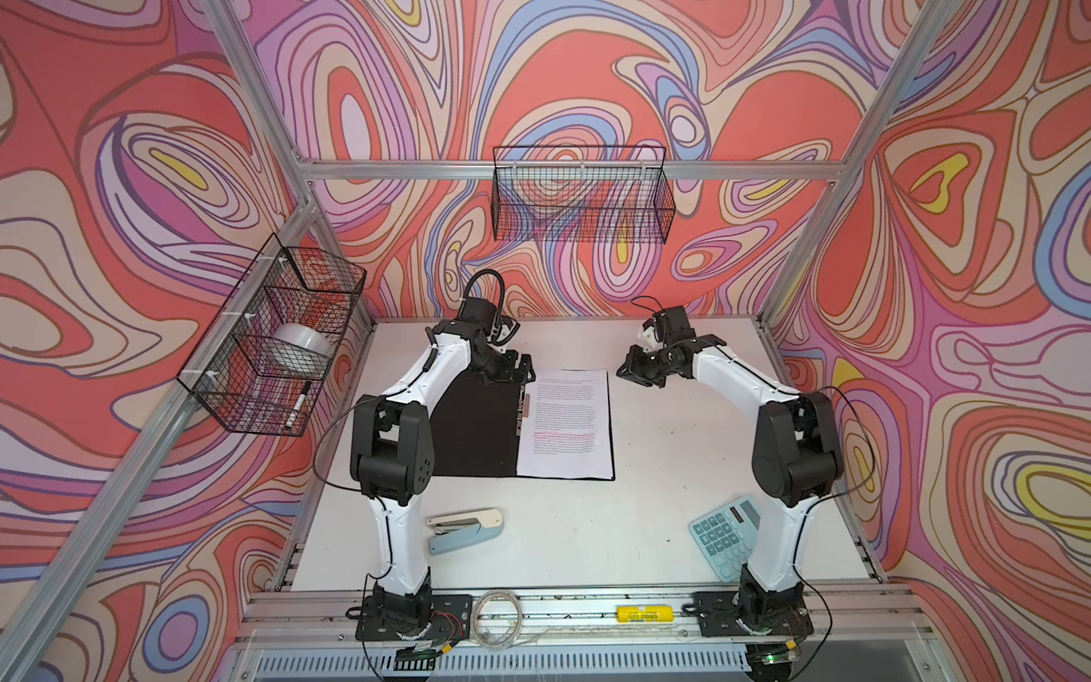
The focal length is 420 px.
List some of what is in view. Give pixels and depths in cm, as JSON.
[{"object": "coiled clear cable", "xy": [511, 639], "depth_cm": 71.5}, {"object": "aluminium base rail", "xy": [856, 614], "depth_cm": 76.4}, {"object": "white tape roll", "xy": [303, 335], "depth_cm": 75.4}, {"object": "blue white stapler", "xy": [462, 528], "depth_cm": 82.3}]
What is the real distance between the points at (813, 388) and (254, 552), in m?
1.291
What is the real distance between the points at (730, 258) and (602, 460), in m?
0.658
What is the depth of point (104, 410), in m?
0.530
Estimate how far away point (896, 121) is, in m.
0.817
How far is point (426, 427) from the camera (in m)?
0.547
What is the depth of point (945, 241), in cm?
70.7
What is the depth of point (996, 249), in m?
0.629
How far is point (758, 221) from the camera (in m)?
1.053
